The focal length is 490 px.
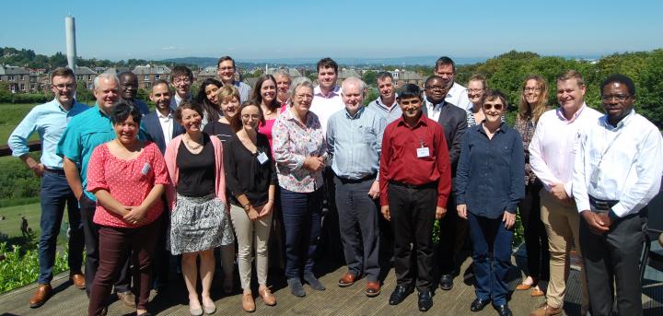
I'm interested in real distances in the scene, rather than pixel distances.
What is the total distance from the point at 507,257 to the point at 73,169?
130 inches

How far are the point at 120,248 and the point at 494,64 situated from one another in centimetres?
7479

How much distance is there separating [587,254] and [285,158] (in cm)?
221

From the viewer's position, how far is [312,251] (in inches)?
167

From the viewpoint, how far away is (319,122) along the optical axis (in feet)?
13.4

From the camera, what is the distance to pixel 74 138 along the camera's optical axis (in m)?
3.54

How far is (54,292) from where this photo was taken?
13.7 ft

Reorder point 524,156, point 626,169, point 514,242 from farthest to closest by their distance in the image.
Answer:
point 514,242 > point 524,156 > point 626,169

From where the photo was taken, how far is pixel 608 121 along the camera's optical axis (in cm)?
299

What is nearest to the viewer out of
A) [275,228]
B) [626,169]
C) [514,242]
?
[626,169]

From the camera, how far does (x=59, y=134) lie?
154 inches

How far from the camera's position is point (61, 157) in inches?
147

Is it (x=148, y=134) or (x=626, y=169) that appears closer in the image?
(x=626, y=169)

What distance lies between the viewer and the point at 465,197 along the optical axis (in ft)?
12.1

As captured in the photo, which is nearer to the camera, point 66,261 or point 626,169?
point 626,169

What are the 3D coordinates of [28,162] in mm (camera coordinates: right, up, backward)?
(-2534, -38, -4055)

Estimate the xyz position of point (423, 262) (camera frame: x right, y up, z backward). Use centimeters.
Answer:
(73, -83, -386)

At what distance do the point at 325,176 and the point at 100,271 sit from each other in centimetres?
205

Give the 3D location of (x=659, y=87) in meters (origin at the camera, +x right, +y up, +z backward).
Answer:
(32.28, 6.97, -47.75)

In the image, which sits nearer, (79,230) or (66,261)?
(79,230)

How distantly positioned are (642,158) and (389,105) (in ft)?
6.76

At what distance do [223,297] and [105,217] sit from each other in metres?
1.22

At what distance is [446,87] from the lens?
175 inches
